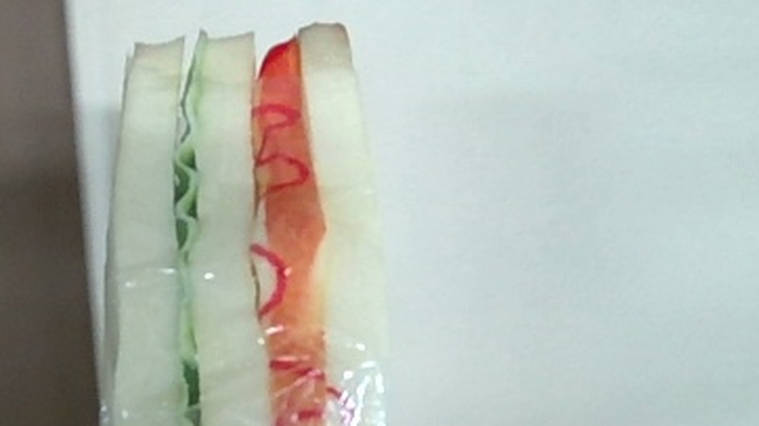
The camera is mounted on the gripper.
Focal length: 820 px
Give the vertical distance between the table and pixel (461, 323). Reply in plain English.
It's 0.0 centimetres up.

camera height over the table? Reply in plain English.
It's 32.4 centimetres up.

